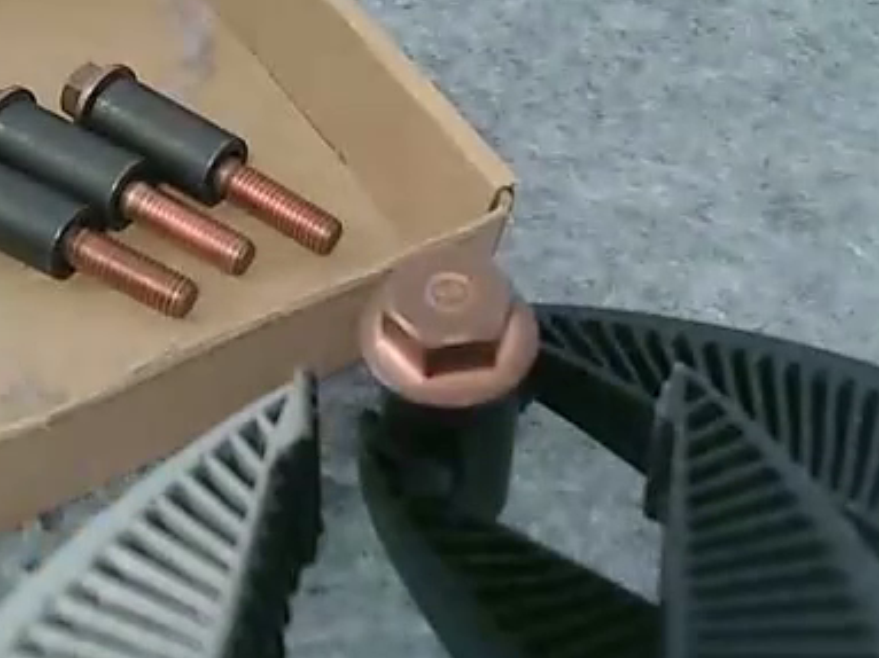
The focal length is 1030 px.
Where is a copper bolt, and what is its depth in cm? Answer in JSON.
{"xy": [244, 184], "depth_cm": 24.7}
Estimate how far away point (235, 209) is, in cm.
25.7
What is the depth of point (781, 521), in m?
0.097
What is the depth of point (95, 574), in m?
0.093
